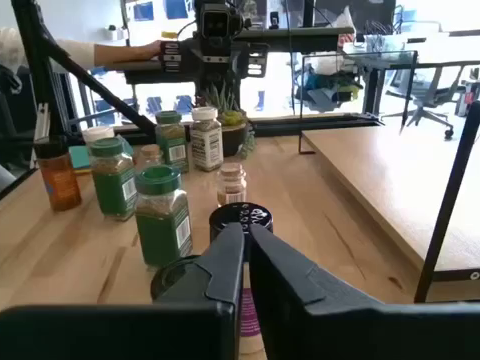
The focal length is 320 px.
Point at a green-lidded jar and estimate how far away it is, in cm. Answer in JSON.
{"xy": [163, 223], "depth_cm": 31.3}
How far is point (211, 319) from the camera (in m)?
0.034
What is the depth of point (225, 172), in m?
0.428
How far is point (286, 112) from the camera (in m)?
0.821
